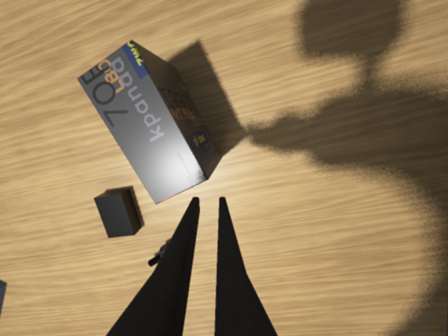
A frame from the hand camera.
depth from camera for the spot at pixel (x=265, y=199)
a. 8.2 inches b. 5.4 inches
a
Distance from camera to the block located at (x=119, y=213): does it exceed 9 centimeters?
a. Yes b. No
a
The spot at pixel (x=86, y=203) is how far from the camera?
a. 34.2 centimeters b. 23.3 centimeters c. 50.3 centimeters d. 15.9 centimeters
b
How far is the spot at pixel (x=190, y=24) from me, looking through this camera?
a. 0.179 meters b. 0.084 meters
a
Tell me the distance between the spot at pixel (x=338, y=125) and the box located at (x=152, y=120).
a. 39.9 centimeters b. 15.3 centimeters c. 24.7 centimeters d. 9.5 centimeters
b
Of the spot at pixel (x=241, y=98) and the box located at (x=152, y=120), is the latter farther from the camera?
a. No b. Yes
a
